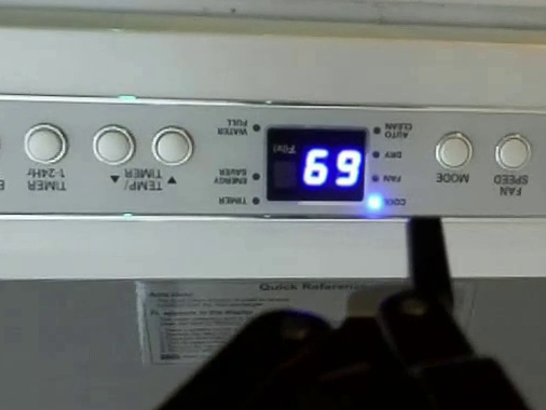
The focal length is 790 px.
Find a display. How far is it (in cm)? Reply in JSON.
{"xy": [314, 152], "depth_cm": 32.5}
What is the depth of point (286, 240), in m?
0.331
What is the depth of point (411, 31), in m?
0.323
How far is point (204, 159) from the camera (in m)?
0.319
